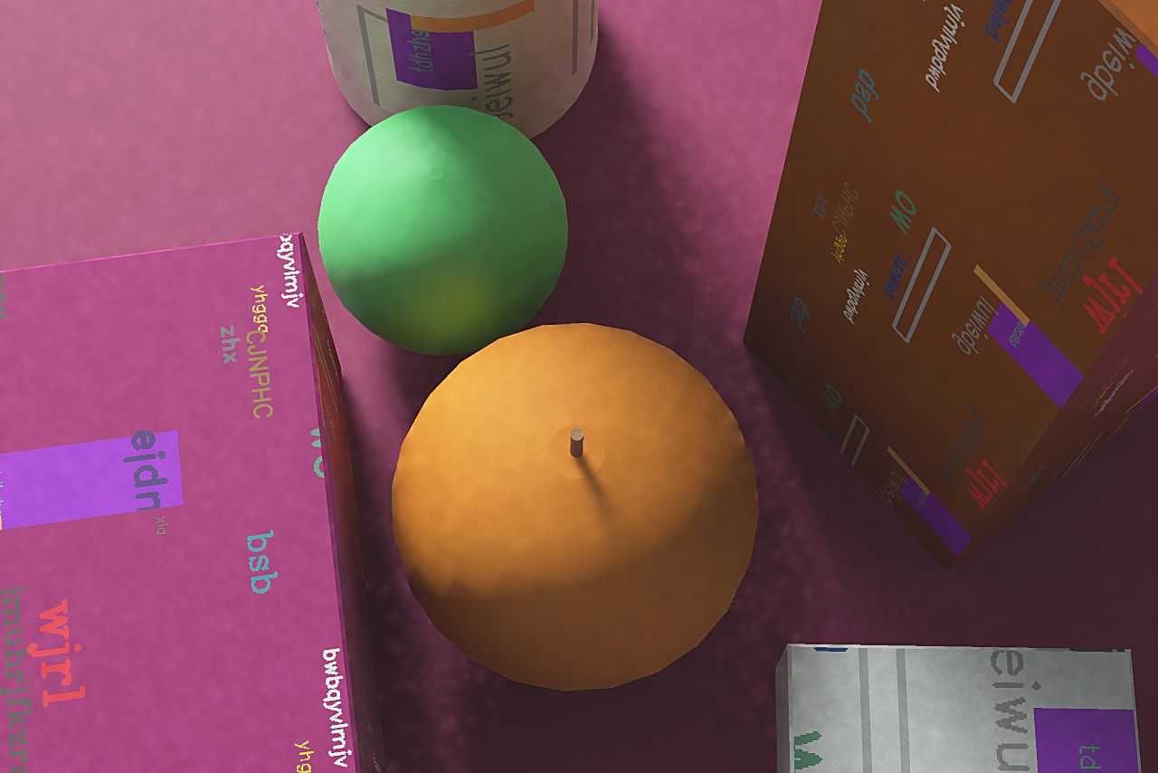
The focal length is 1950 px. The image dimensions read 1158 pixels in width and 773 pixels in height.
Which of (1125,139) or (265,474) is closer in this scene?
(1125,139)

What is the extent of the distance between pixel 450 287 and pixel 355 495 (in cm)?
6.0

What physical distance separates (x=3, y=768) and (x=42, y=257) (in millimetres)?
158

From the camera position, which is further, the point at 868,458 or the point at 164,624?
the point at 868,458

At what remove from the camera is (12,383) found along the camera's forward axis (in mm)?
380

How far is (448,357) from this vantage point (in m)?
0.465

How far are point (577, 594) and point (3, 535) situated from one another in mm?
110

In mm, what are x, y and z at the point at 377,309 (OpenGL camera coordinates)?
(-44, 17, -428)

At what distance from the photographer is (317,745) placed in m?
0.356

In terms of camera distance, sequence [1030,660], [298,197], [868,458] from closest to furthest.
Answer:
[1030,660] → [868,458] → [298,197]

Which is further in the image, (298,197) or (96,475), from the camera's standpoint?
(298,197)

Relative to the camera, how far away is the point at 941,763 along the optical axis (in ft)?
1.330

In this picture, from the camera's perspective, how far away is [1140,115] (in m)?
0.268

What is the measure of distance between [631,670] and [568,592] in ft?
0.091

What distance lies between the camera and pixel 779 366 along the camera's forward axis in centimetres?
45.5

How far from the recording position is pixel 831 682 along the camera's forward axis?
1.349 ft

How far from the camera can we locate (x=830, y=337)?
0.416 meters

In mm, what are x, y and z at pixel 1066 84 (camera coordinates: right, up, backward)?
(70, 43, -279)

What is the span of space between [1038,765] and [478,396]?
0.457 ft

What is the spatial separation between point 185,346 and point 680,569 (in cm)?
10.7

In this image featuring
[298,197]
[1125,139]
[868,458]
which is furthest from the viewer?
[298,197]

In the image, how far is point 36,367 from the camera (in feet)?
1.251

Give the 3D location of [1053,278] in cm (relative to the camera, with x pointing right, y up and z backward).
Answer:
(7.7, 1.8, -31.8)
